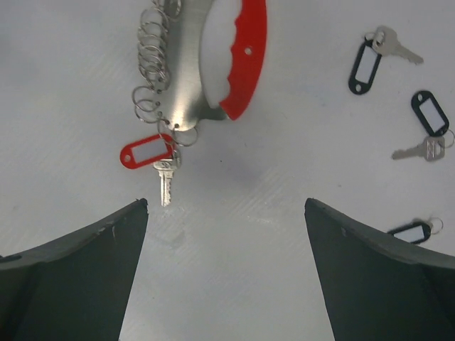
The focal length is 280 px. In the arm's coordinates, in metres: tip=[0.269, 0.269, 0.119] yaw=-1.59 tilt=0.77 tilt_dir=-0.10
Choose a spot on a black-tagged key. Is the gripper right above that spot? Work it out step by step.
Black-tagged key: pixel (431, 116)
Spot straight below the gripper: (217, 179)
Offset right in the image ≈ 0.201 m
Offset up in the image ≈ 0.058 m
Image right, in the arm's axes = (cos(yaw), sin(yaw)) = (cos(-1.59), sin(-1.59)) = (-0.019, -1.000)
Image up, in the arm's axes = (-sin(yaw), cos(yaw)) = (1.000, -0.019)
Move = offset right × image right + offset up × image up = 0.201 × (-0.019, -1.000) + 0.058 × (1.000, -0.019) = (0.054, -0.202) m
Target = tip + move = (0.269, 0.269) + (0.054, -0.202) = (0.323, 0.067) m
Length of the move = √(0.054² + (-0.202)²) = 0.209 m
Lined up (within 0.02 m)? 0.209 ≥ 0.02, so no
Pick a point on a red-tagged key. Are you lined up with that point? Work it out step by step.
Red-tagged key: pixel (141, 153)
Spot straight below the gripper: (217, 179)
Offset right in the image ≈ -0.066 m
Offset up in the image ≈ 0.025 m
Image right, in the arm's axes = (cos(yaw), sin(yaw)) = (cos(-1.59), sin(-1.59)) = (-0.019, -1.000)
Image up, in the arm's axes = (-sin(yaw), cos(yaw)) = (1.000, -0.019)
Move = offset right × image right + offset up × image up = -0.066 × (-0.019, -1.000) + 0.025 × (1.000, -0.019) = (0.026, 0.066) m
Target = tip + move = (0.269, 0.269) + (0.026, 0.066) = (0.295, 0.335) m
Length of the move = √(0.026² + 0.066²) = 0.071 m
Lined up (within 0.02 m)? 0.071 ≥ 0.02, so no
